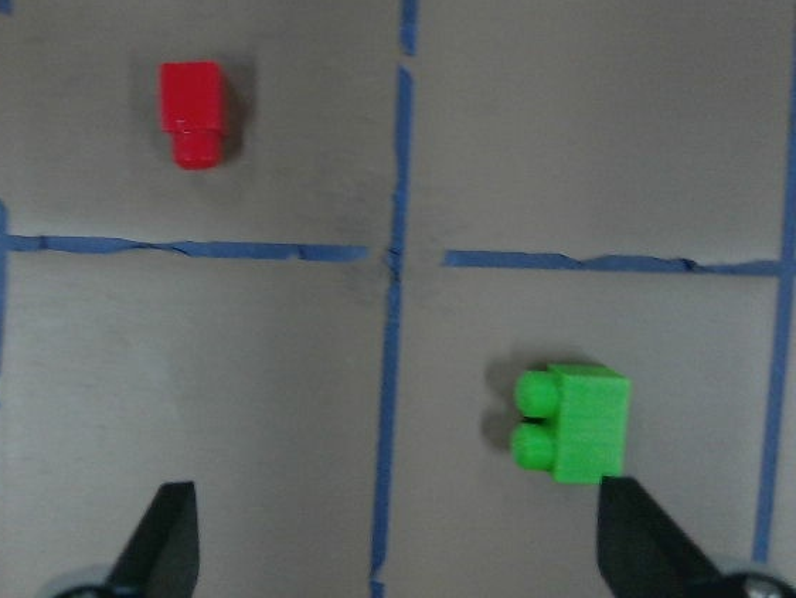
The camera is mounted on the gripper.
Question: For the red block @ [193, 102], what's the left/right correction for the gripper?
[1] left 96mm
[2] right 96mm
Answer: [1]

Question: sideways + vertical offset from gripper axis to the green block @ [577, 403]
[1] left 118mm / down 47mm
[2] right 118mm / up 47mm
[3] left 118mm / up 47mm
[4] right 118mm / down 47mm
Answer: [4]

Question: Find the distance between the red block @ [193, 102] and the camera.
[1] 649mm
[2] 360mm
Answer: [2]

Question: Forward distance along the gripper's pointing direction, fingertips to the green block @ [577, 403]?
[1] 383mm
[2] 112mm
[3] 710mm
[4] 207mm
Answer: [4]

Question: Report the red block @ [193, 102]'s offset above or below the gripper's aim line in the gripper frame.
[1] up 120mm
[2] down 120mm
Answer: [1]

